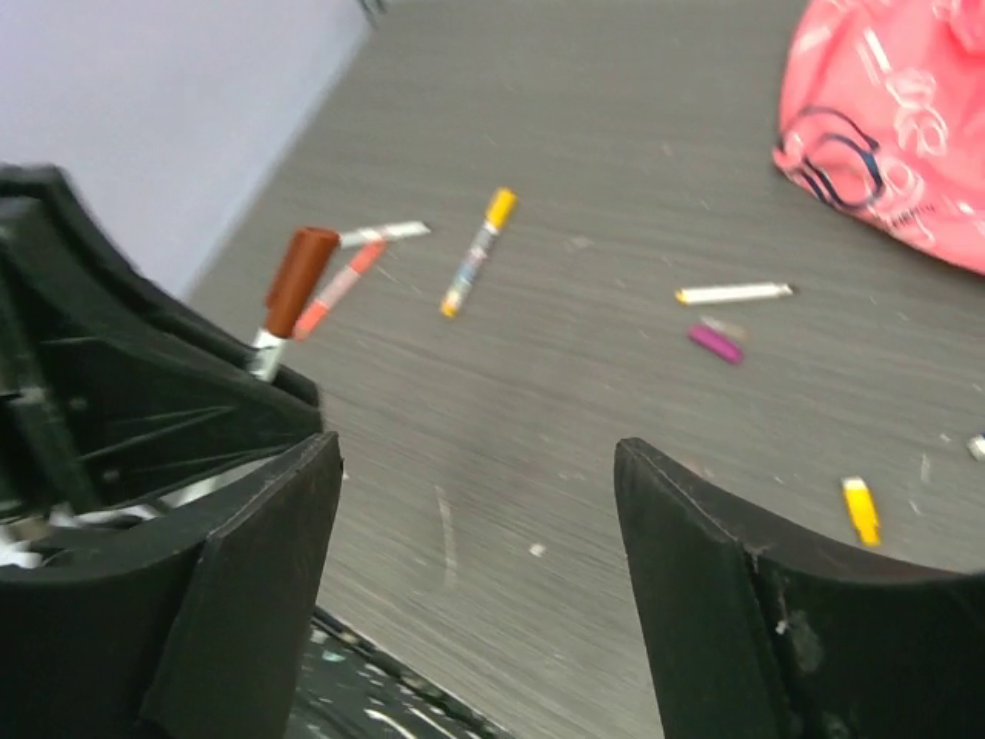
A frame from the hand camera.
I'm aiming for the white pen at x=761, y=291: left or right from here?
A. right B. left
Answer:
A
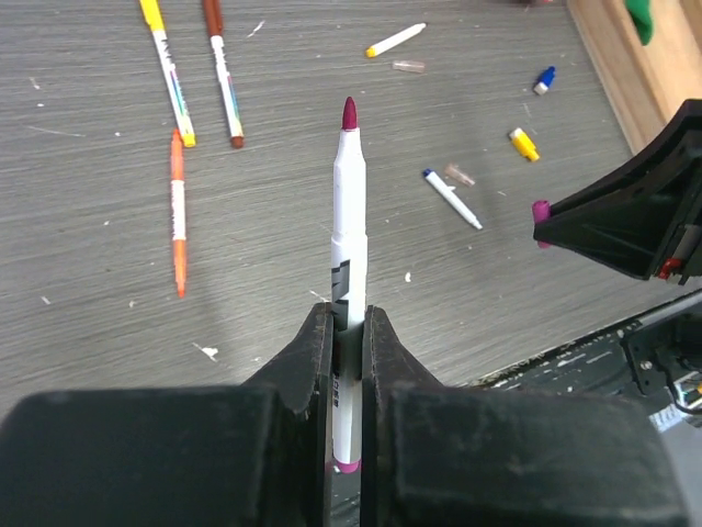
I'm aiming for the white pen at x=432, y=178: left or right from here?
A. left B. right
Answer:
B
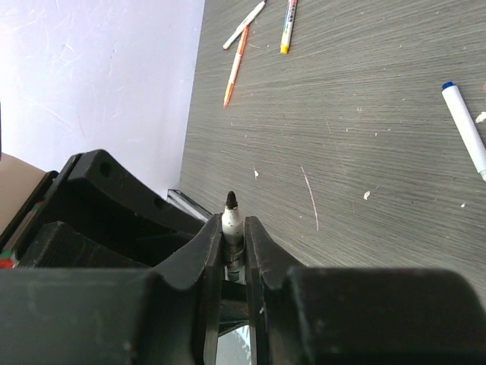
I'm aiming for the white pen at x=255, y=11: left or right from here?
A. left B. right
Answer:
B
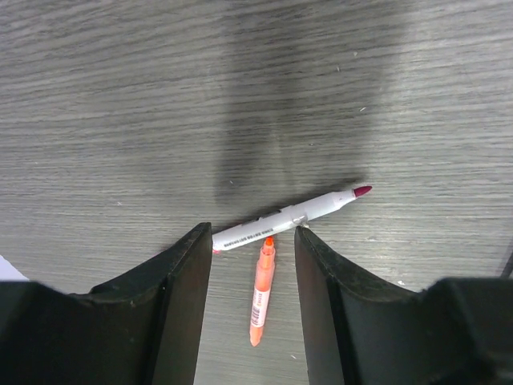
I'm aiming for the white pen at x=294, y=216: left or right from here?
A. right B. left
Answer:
A
